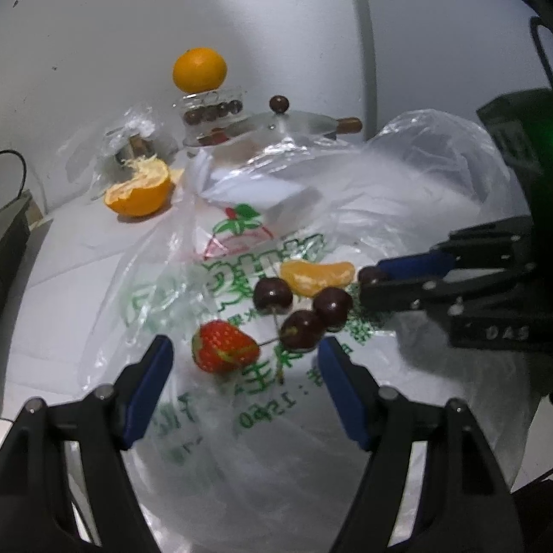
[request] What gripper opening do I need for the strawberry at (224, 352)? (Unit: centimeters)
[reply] Somewhere near 3.5 centimeters.
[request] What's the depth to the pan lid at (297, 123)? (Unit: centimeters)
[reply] The pan lid at (297, 123) sits about 32.8 centimeters away.
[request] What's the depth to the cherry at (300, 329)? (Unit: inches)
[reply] Roughly 5.8 inches from the viewpoint.
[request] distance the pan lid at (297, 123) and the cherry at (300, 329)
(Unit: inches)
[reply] About 12.3 inches.
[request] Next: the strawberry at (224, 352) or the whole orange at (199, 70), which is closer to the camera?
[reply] Pretty sure it's the strawberry.
